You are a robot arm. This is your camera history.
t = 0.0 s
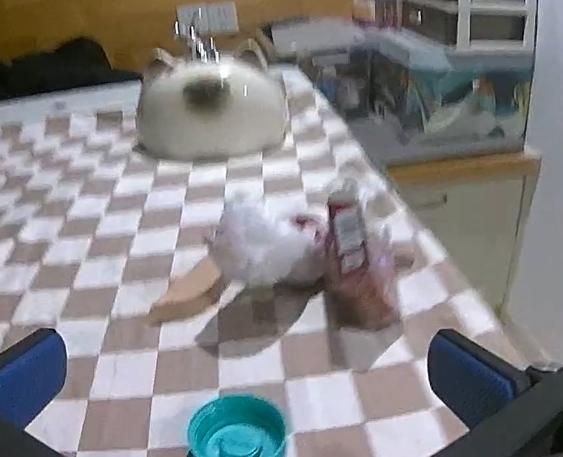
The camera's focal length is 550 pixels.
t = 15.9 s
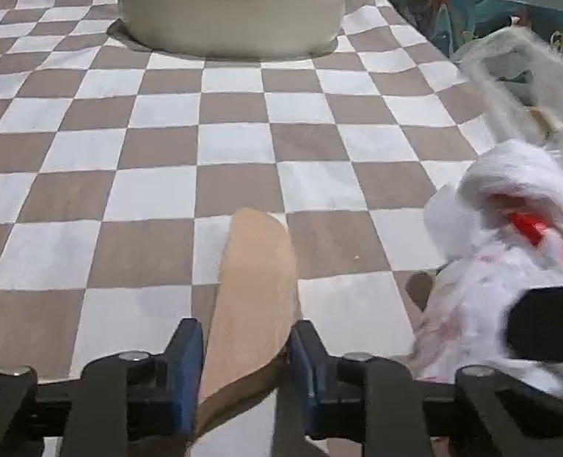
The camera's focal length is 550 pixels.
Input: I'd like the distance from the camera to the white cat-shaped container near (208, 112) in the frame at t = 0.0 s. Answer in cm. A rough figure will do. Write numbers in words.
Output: Fifty-eight centimetres.
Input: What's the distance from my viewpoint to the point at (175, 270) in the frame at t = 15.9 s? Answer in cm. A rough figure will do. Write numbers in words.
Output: Twenty centimetres.
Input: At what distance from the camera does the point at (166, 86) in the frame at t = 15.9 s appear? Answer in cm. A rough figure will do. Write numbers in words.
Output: Thirty-three centimetres.
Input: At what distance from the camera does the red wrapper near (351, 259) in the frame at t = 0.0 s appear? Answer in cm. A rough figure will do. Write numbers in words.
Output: Thirty-two centimetres.
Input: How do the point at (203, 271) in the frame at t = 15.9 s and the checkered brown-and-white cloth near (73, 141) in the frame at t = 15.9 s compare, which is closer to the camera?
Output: The point at (203, 271) in the frame at t = 15.9 s.
